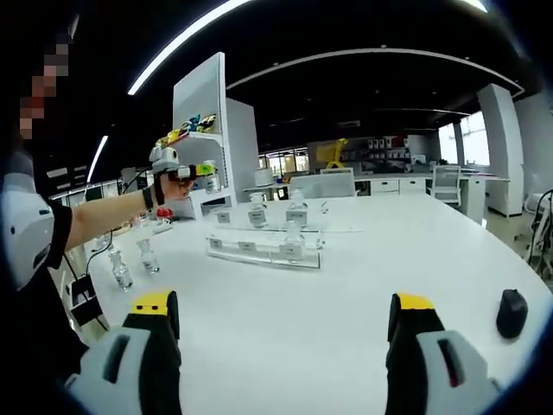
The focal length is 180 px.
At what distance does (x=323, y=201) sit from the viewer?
1.115 m

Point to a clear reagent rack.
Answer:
(263,248)

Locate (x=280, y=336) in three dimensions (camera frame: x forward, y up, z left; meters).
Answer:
(0.199, -0.172, 0.004)

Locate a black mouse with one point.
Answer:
(511, 313)

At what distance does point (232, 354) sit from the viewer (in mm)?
168

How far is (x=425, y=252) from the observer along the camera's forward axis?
0.320 metres

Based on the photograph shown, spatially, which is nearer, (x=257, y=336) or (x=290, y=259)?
(x=257, y=336)

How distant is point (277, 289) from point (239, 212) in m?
0.821

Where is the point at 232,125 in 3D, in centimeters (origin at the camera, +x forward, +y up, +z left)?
(315.0, 157.5, 97.4)

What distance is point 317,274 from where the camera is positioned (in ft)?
1.130

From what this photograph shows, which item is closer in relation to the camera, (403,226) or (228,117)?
(403,226)

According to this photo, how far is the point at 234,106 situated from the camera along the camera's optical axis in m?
3.169

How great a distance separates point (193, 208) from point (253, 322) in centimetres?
93.0

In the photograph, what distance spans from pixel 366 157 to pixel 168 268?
5.280 meters

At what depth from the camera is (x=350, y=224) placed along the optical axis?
1.995 ft

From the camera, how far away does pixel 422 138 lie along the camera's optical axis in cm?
380.6

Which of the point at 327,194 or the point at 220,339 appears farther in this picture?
the point at 327,194

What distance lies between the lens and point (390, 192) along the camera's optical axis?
2.129m

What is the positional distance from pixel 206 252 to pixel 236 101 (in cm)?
365.1
